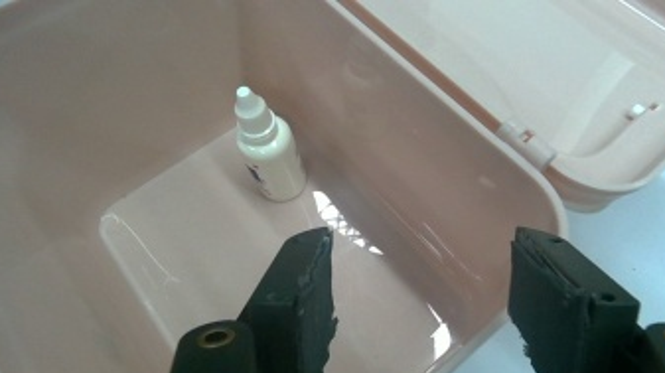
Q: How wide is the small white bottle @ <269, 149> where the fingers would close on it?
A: 1.1 inches
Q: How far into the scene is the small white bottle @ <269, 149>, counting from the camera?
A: 8.9 inches
